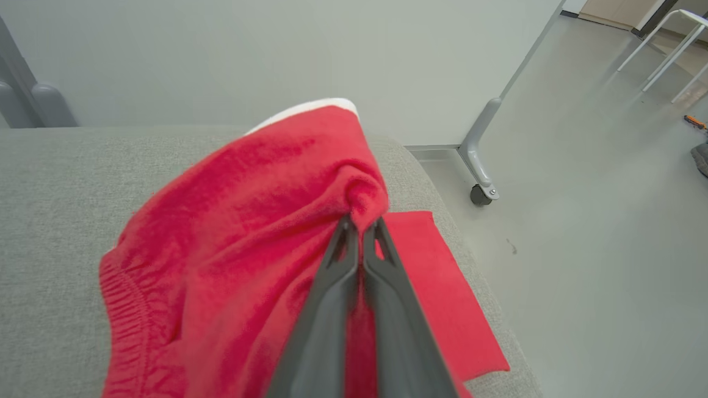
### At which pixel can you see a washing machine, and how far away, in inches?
Washing machine not found.

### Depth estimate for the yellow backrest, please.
Yellow backrest not visible.

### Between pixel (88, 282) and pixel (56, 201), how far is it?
3.2 inches.

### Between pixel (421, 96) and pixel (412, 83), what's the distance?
2.1 inches.

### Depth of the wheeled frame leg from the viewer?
34.6 inches.

